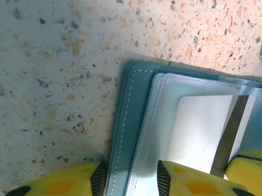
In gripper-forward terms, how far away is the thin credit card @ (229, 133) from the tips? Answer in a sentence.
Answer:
The along-axis distance from the fingertips to the thin credit card @ (229, 133) works out to 29mm.
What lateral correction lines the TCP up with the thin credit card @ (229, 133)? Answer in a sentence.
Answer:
Measured sideways from the fingers, the position of the thin credit card @ (229, 133) is 66mm right.
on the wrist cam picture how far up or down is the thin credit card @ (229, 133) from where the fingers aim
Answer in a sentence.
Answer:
In the gripper's own frame, the thin credit card @ (229, 133)'s up/down displacement from the approach line is 4mm up.
